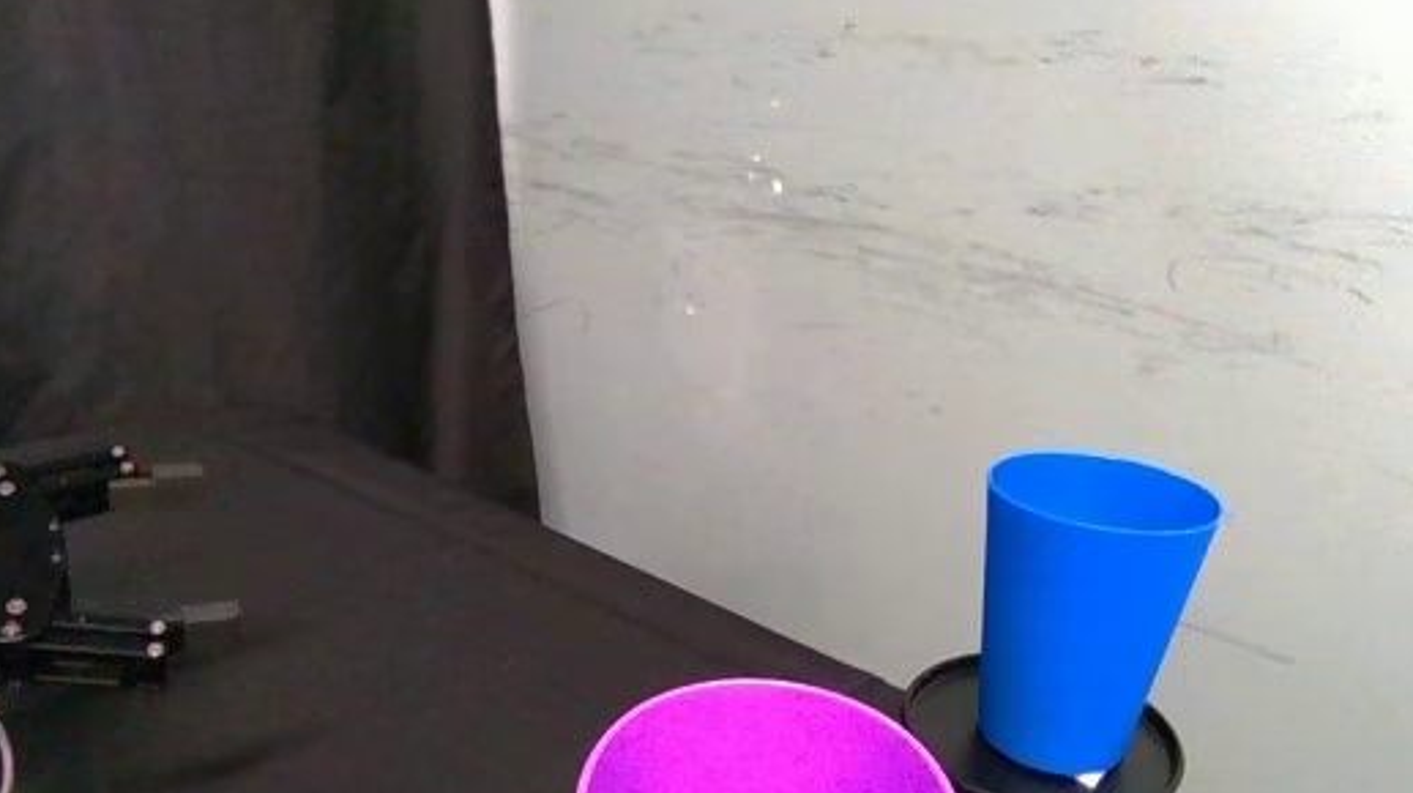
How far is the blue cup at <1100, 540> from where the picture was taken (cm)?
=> About 27.8 centimetres.
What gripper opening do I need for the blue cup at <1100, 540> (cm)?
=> About 5.0 centimetres.
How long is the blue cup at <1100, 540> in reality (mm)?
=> About 96 millimetres.
